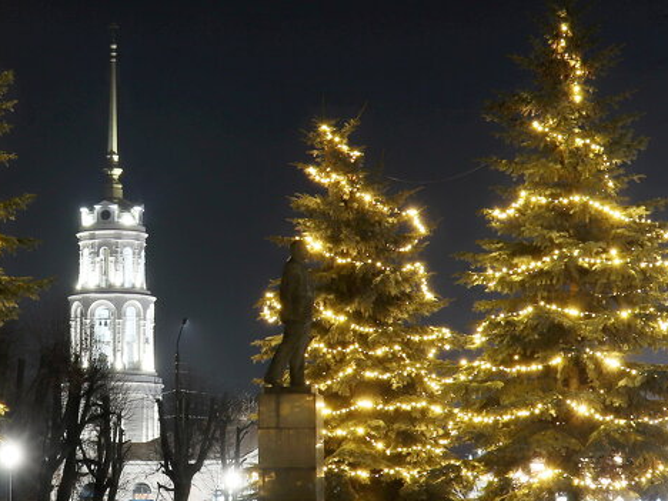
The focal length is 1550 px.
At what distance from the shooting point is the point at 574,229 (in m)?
31.7

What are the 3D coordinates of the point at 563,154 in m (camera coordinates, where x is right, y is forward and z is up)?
(4.61, 31.86, 1.95)

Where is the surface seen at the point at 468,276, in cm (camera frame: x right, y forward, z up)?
(276, 3240, -52)

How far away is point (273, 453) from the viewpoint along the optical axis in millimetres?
29493

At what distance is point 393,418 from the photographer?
122ft

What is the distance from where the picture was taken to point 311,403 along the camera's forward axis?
29535 millimetres

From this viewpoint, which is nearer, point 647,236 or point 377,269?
point 647,236

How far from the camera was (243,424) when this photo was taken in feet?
253

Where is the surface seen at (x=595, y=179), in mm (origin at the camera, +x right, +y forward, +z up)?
(5248, 31788, 1451)

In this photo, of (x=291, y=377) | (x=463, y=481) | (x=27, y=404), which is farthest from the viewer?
(x=27, y=404)

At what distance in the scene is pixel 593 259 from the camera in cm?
3096

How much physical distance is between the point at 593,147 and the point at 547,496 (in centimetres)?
694

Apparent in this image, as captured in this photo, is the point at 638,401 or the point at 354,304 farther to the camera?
the point at 354,304

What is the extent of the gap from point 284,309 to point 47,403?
28533 mm

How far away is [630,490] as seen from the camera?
31.0m

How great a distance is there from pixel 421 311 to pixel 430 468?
4096 millimetres

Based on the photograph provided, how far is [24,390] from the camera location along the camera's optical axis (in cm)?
5647

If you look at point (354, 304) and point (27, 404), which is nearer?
point (354, 304)

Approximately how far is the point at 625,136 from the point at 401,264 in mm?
8111

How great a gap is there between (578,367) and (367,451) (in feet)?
22.0

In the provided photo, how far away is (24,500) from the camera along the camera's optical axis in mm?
66335

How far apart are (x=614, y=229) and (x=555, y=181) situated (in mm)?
1490

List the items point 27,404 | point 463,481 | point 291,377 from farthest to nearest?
1. point 27,404
2. point 463,481
3. point 291,377
